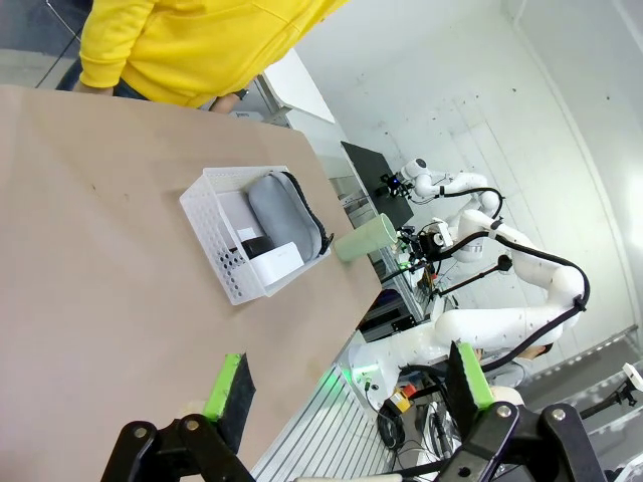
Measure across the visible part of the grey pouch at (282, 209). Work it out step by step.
Physical size ≈ 18.4 cm
Edges: (262, 178), (314, 258)
Size in the image = √((314 − 262)² + (258 − 178)²) = 95 px
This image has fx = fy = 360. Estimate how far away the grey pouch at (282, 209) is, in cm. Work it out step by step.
Distance from the camera = focal length × physical size / size in the image = 360 × 18.4 / 95 = 69.7 cm
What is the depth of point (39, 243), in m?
0.314
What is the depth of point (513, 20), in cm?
216.4
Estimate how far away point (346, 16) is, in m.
2.063
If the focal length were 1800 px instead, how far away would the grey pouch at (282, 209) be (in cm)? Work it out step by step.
Distance from the camera = focal length × physical size / size in the image = 1800 × 18.4 / 95 = 348.6 cm
